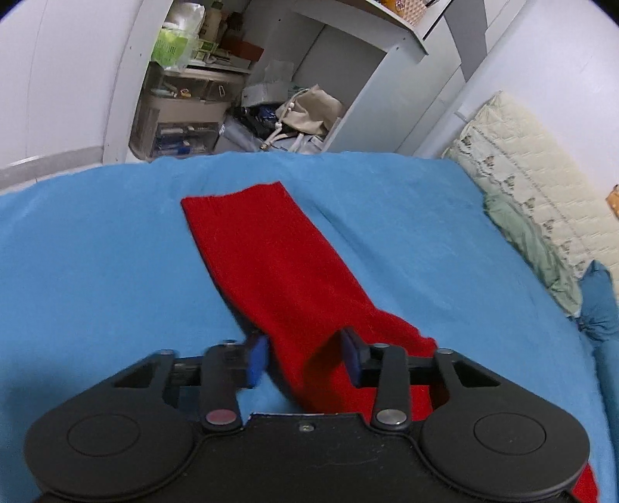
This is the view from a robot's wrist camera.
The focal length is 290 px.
In this image, the depth of the point at <267, 305> is roughly 15 cm.
The camera sees the point at <160, 74> at a depth of 50 cm.
Seen from the camera, the point at <374, 111> lies at a depth of 70 cm.
The distance from the camera to the point at <502, 345> comes out to 31 cm.
Measured from the camera, the farther of the point at <144, 455> and the point at <460, 162> is the point at <460, 162>.
From the lens, the point at <516, 444> is about 4 cm away.
